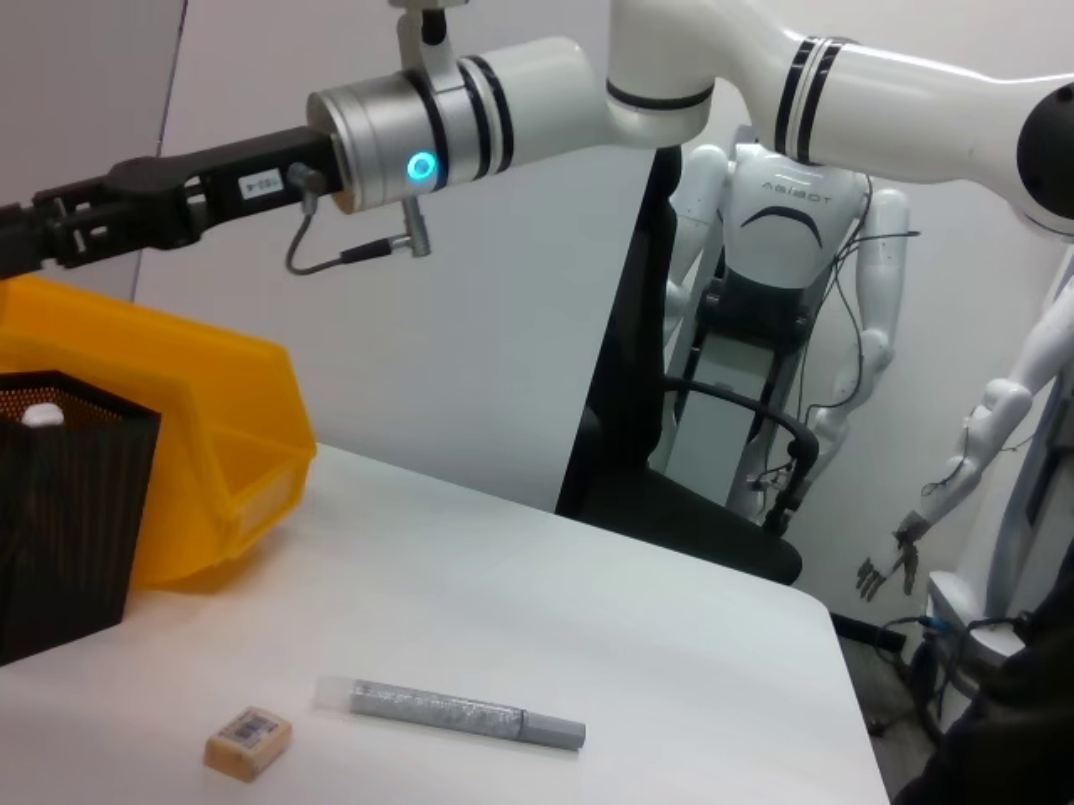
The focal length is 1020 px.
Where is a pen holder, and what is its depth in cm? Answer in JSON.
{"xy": [59, 505], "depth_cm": 44.4}
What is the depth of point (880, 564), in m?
2.613
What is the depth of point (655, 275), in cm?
205.4
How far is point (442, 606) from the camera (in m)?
0.619
